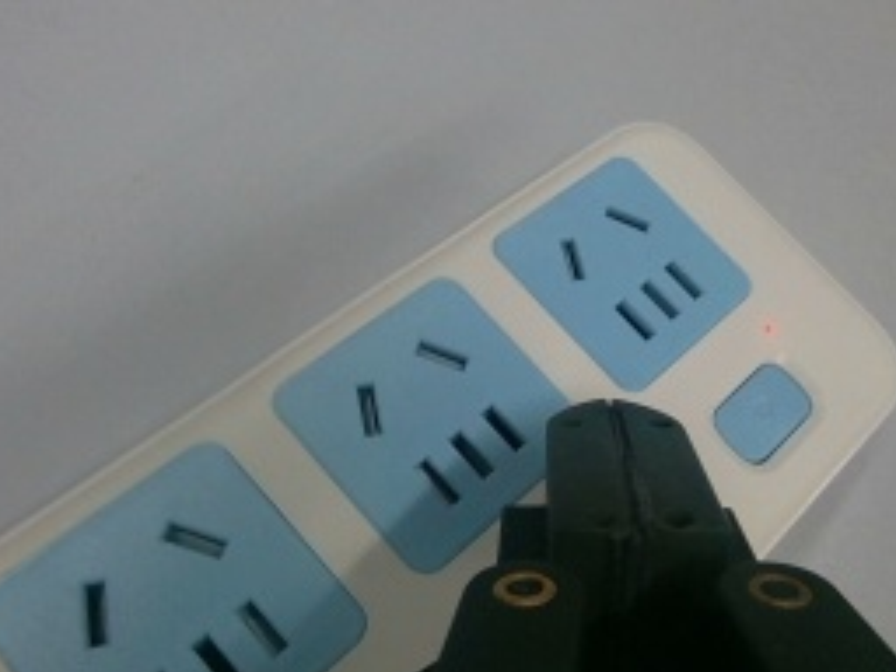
- Give me the depth of the switch. In millimetres, please. No need to be exact.
- 125 mm
- Tell me if the end socket would slide into a 60 mm opening without touching the sides. (yes/no)
- Yes
- The end socket is how far from the camera? In millimetres, please. No need to be exact.
- 127 mm
- How far does the end socket at (624, 271) sit from the small red light at (778, 358)? In millimetres, please. No need to be exact.
- 30 mm
- Can you estimate how wide the switch actually is? In millimetres, please. No need to be exact.
- 12 mm
